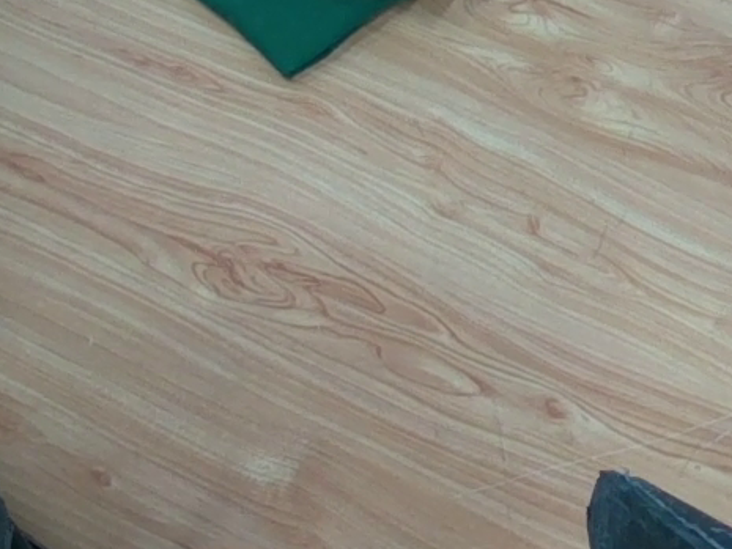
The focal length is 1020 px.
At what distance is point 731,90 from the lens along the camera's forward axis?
487mm

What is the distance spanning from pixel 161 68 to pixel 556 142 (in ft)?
0.600

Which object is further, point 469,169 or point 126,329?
point 469,169

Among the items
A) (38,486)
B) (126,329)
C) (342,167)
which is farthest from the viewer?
(342,167)

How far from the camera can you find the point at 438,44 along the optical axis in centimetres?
48.9

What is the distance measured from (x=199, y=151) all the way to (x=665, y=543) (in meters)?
0.365

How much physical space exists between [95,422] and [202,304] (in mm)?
66

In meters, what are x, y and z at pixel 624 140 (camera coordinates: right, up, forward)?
(0.115, 0.059, 0.471)

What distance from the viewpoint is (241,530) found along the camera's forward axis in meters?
0.382

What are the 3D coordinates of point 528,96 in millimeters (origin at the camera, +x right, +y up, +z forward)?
(73, 80, 479)

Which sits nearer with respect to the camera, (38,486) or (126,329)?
(38,486)

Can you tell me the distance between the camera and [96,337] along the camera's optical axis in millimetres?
414

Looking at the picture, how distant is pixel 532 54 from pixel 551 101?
0.088 feet

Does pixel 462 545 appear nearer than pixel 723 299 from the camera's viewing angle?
Yes

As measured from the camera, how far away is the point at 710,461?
16.02 inches

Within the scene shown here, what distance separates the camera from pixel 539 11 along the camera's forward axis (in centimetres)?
50.1

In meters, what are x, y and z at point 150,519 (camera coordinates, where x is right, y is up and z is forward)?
(-0.084, -0.095, 0.381)

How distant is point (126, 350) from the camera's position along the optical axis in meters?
0.412

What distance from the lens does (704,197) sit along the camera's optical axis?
461mm

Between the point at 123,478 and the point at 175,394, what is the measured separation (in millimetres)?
40

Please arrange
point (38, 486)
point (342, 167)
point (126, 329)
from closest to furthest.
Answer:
point (38, 486)
point (126, 329)
point (342, 167)

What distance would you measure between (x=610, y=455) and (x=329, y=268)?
0.453 feet

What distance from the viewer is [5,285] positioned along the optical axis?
1.382ft
